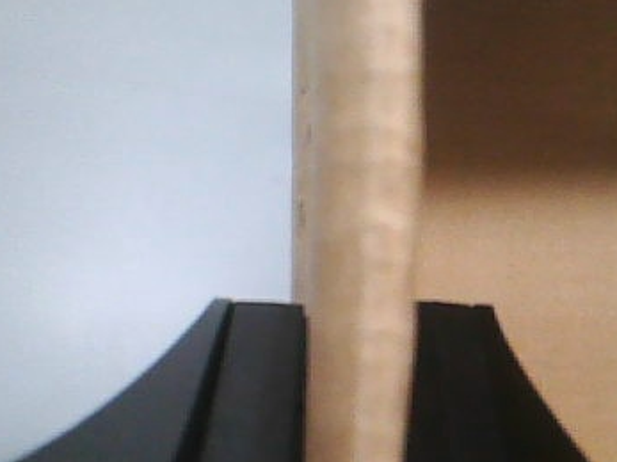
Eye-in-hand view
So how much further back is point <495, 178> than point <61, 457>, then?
About 23.2 cm.
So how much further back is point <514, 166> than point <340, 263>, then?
About 21.8 cm.
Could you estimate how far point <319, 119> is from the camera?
About 9.1 cm.
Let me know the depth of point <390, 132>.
About 8.5 cm.
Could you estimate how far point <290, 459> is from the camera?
About 8.5 cm.
